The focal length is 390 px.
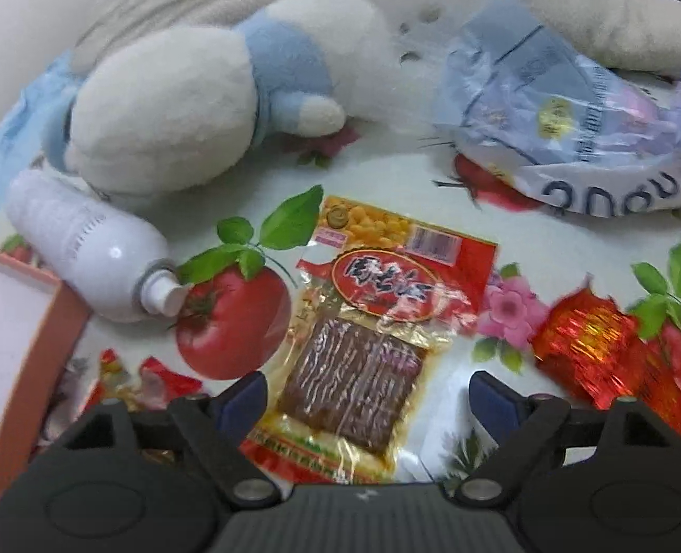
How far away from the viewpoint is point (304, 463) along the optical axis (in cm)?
15.8

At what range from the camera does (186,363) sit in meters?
0.193

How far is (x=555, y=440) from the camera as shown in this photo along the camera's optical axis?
0.071 m

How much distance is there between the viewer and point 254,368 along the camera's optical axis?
186mm

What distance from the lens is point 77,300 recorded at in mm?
208

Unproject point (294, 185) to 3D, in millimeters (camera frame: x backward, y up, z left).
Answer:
(-251, 60, 31)

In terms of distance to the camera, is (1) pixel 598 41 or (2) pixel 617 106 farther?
(1) pixel 598 41

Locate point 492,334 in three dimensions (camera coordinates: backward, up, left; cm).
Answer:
(-17.8, -2.8, -7.4)

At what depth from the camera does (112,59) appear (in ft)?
0.610

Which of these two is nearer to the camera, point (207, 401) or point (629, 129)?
point (207, 401)

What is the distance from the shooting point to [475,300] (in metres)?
0.188

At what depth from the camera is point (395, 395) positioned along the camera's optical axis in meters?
0.170

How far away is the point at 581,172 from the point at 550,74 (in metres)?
0.093

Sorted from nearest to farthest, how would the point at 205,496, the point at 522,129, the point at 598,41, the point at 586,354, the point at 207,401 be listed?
the point at 205,496
the point at 207,401
the point at 586,354
the point at 522,129
the point at 598,41

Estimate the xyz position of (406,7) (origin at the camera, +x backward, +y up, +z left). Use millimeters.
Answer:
(-218, 187, -42)

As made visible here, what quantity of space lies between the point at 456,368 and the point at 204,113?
18.2 centimetres

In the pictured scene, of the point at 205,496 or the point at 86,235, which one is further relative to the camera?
the point at 86,235

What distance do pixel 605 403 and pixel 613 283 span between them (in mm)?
80

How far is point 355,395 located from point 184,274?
128 mm

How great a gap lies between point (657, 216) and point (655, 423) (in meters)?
0.214

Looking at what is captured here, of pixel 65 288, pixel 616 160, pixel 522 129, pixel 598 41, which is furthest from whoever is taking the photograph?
pixel 598 41

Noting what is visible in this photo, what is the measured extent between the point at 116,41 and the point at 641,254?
23.96 inches

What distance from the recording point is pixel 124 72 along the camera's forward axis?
176mm
